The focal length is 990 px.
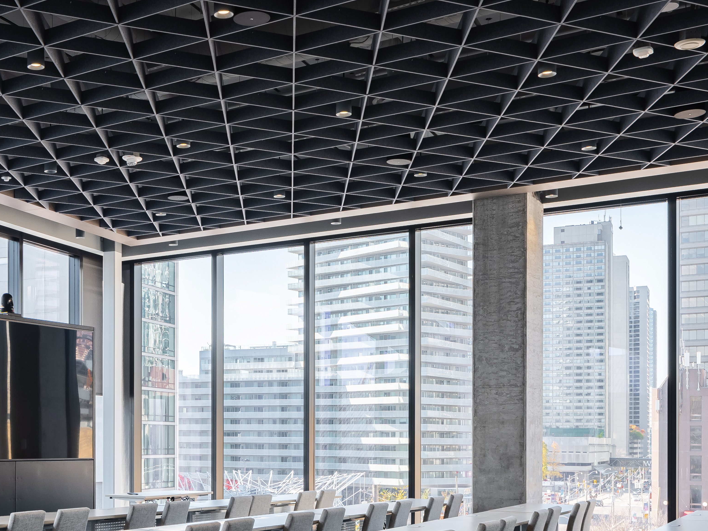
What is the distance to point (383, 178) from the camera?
11.3 metres

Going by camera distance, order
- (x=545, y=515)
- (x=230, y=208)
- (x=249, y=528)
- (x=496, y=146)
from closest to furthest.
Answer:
1. (x=249, y=528)
2. (x=545, y=515)
3. (x=496, y=146)
4. (x=230, y=208)

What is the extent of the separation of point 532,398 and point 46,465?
5.68 m

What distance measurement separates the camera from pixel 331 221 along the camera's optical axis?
1363 cm

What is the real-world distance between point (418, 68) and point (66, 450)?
6.24 meters

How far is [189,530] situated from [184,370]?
830 cm

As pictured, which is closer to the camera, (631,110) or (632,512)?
(631,110)

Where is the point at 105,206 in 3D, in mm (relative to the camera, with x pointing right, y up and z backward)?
(-3133, 751, -12266)

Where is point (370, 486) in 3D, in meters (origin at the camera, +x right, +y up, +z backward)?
(0.21, -2.99, -13.42)

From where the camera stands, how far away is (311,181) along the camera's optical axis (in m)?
11.4

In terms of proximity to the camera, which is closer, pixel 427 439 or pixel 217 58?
pixel 217 58

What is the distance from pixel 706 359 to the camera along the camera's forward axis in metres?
11.9

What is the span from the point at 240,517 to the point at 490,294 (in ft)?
15.1

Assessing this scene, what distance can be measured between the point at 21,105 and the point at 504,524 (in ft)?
17.4

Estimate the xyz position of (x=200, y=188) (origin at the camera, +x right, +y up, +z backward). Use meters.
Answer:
(-1.77, 0.88, -11.34)

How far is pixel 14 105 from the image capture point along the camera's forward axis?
824 cm

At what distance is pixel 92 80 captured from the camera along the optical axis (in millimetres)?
7974

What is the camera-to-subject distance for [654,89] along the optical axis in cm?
869

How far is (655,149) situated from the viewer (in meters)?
10.8

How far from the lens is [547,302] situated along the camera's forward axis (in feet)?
41.8

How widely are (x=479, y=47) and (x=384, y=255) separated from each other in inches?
255

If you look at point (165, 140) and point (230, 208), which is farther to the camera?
point (230, 208)

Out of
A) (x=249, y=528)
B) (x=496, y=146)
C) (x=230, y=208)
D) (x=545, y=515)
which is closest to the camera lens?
(x=249, y=528)
